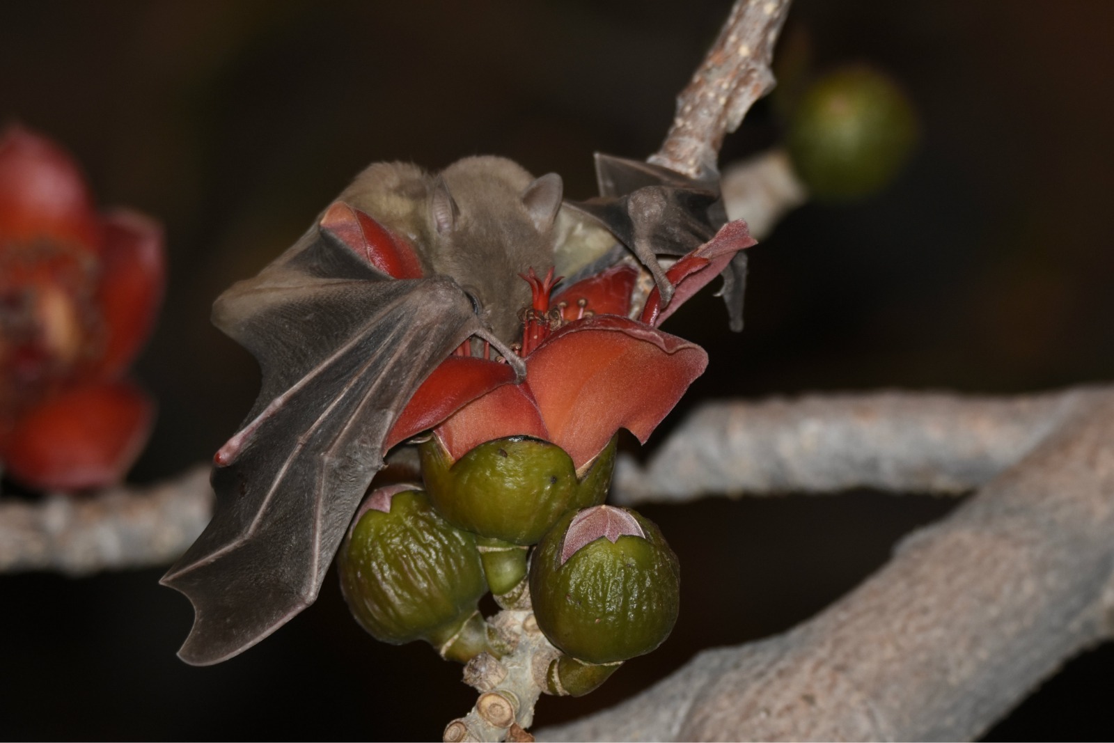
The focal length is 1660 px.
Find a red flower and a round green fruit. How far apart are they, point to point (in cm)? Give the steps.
Red flower: pixel (582, 364), depth ≈ 30.1 cm
Round green fruit: pixel (512, 485), depth ≈ 30.0 cm
Offset in the image plane ≈ 2.5 cm
Depth offset = 30.1 − 30.0 = 0.1 cm
Total distance = √(offset in the image plane² + depth offset²) = √(2.5² + 0.1²) = 2.5 cm
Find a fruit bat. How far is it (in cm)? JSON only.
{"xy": [386, 347], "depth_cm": 31.6}
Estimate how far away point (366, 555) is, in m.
0.315
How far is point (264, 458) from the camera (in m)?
0.321
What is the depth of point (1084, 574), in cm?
42.1
